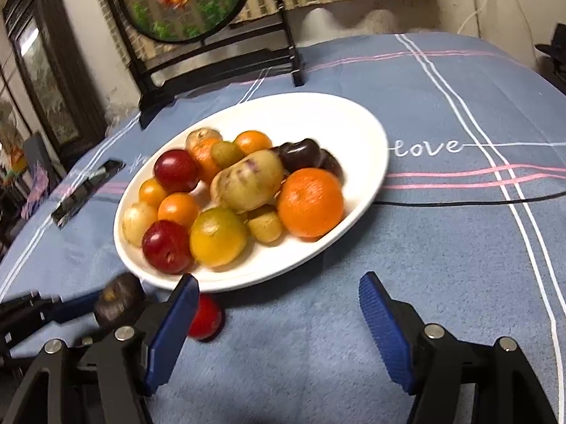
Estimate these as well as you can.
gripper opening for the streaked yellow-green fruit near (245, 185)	1.2 inches
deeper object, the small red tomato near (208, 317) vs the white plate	the white plate
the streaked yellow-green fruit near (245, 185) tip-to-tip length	1.7 inches
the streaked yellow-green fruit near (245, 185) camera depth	6.4 inches
